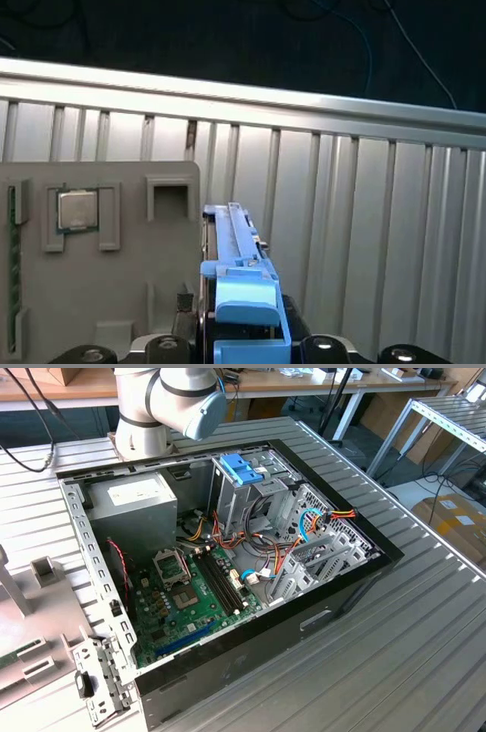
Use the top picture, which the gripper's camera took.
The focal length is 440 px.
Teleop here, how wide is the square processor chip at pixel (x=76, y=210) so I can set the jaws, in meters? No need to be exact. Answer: Looks like 0.03 meters.
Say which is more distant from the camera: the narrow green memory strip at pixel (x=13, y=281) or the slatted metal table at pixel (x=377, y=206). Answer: The slatted metal table is farther.
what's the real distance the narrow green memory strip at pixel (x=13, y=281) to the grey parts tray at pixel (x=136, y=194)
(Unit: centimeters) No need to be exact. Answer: My estimate is 12 centimeters.
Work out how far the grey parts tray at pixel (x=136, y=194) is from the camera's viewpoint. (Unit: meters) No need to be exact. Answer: Roughly 0.39 meters from the viewpoint.
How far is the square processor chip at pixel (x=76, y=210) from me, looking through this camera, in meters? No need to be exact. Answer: The square processor chip at pixel (x=76, y=210) sits about 0.38 meters away.
